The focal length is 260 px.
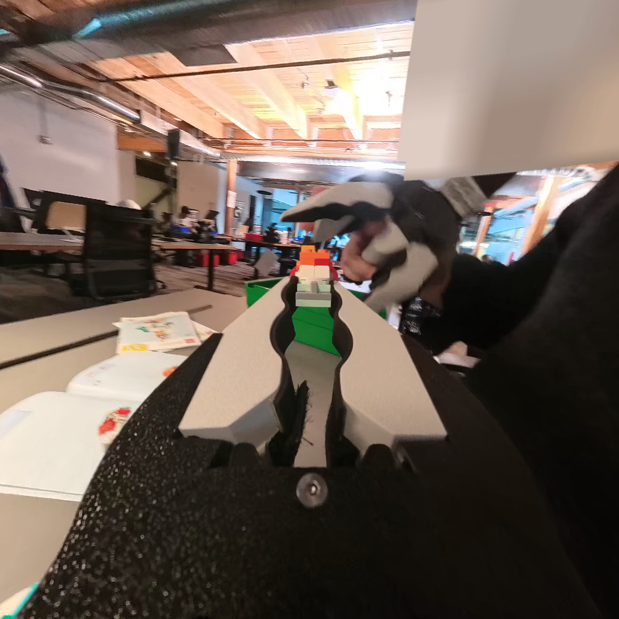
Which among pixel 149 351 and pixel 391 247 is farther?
pixel 149 351

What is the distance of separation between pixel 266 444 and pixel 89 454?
0.517ft

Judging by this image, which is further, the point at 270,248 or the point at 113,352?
the point at 270,248

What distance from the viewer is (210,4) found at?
211.9cm

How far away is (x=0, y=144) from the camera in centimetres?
451.5

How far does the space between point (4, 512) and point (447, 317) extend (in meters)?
0.428

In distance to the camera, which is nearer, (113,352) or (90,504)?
(90,504)

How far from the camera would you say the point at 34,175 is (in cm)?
496.9

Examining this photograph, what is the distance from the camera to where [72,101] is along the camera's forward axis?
4783 millimetres

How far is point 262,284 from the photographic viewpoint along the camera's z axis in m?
0.651

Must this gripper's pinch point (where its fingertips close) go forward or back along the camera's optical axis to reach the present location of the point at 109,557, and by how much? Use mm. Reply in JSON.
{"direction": "back", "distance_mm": 111}

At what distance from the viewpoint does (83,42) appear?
8.995 ft

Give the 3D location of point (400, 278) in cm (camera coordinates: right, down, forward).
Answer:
(6.6, -2.2, 18.7)

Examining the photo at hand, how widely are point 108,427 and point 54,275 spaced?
4.598m

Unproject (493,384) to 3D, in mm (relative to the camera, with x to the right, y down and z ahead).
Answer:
(157, 64, 222)

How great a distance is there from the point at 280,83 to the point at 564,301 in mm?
5721

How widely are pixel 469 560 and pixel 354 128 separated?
19.833 feet

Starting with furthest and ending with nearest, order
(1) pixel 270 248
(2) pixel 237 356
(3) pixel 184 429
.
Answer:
(1) pixel 270 248 → (2) pixel 237 356 → (3) pixel 184 429

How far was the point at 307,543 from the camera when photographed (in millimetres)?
43

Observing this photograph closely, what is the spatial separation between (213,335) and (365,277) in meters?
0.197

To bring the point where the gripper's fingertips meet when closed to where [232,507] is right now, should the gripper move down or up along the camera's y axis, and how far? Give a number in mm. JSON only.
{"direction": "down", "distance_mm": 51}

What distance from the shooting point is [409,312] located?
42.7cm

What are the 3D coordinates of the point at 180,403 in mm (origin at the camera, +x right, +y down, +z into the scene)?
(-35, 25, 70)

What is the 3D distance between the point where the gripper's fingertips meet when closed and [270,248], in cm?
497.3

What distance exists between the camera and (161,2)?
7.347ft

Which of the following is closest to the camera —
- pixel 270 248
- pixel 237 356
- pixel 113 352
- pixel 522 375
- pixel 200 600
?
pixel 200 600

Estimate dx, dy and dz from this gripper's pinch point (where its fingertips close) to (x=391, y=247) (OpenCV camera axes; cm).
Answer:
(7.3, -4.1, 8.0)
